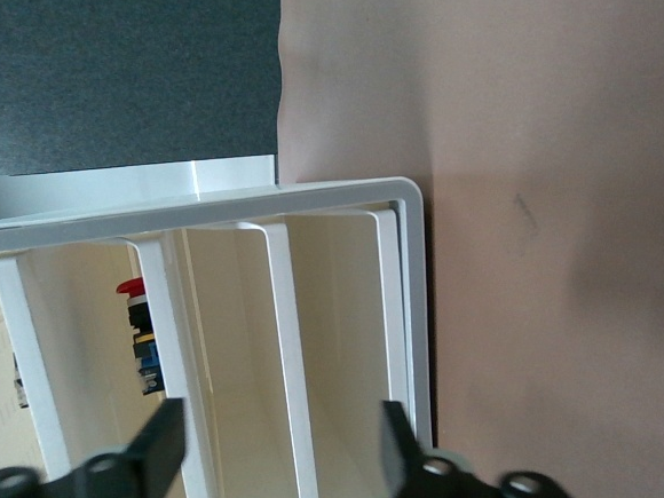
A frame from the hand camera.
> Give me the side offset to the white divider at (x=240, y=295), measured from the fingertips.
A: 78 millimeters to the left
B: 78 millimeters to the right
A
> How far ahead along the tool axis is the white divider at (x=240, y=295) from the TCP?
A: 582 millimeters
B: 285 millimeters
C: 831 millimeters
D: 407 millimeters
D
